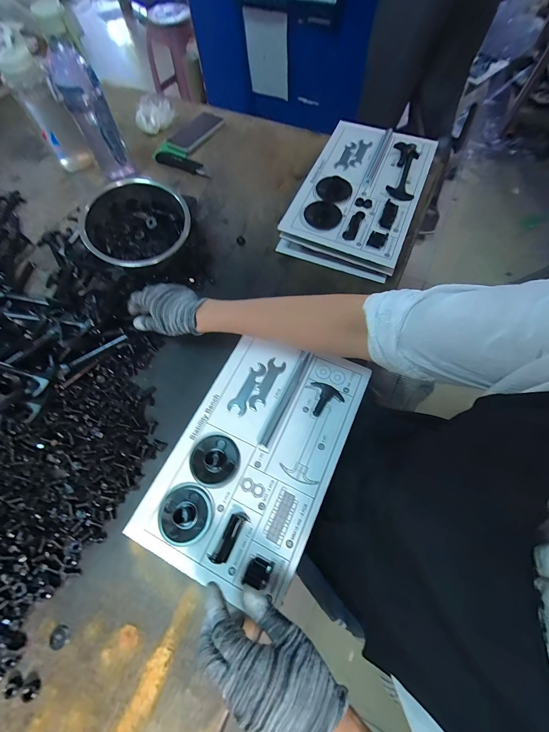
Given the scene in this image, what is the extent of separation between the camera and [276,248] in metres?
0.598

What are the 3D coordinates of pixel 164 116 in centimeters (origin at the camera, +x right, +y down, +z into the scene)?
(-29.5, -67.0, 76.9)

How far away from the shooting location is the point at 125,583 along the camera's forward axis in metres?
0.368

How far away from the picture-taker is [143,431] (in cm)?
44.0

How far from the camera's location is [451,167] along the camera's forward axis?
175.1 centimetres

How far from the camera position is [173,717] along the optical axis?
31.7cm

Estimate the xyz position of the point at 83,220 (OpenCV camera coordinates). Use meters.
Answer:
(-0.297, -0.226, 0.445)

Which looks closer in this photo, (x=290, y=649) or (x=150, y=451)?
(x=290, y=649)

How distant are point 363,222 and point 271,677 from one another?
2.128 ft

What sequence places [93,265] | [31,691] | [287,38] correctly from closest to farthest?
1. [31,691]
2. [93,265]
3. [287,38]

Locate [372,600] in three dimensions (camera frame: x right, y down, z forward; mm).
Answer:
(106, 255, 312)

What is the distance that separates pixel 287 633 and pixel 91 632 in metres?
0.263

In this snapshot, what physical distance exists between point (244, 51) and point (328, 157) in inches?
49.91

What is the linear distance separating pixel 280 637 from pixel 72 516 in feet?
1.016

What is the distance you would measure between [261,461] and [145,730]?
30.8cm

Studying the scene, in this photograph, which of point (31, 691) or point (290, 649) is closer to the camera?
point (290, 649)

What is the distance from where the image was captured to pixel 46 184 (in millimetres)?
711

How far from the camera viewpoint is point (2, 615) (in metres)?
0.349

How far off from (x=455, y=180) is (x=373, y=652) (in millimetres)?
2350

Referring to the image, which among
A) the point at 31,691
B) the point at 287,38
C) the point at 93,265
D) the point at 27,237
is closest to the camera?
the point at 31,691

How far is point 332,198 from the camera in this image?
57.7cm

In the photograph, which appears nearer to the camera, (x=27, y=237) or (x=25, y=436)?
(x=25, y=436)

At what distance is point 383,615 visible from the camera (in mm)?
279
